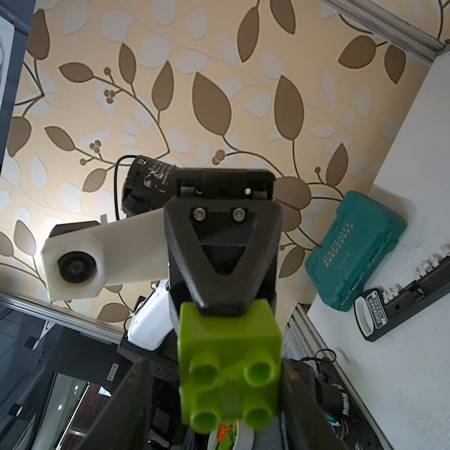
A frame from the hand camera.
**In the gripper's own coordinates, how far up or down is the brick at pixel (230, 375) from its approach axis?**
up 11 mm

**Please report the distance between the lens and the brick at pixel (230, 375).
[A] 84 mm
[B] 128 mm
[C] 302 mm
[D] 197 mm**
[A]

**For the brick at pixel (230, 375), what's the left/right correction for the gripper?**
right 5 mm

